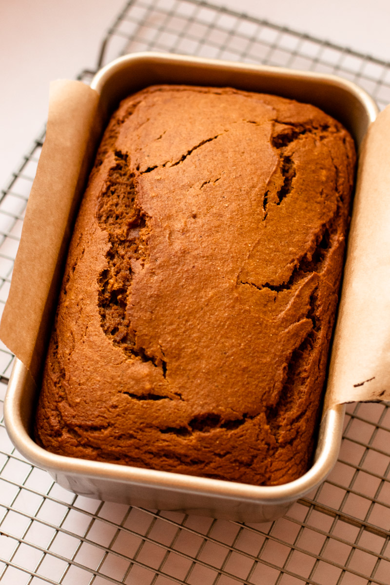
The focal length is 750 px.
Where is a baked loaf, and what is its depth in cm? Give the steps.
Pixel: (202, 287)
Opposite edges: (155, 466), (249, 94)
Apparent size = sqrt((249 - 155)**2 + (466 - 94)**2) = 384 px
True size ~ 17.7 cm
Distance from the camera = focal length * true size / apparent size = 750 * 17.7 / 384 = 34.6 cm
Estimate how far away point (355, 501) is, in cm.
38.3
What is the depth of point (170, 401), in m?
0.333
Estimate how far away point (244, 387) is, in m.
0.333
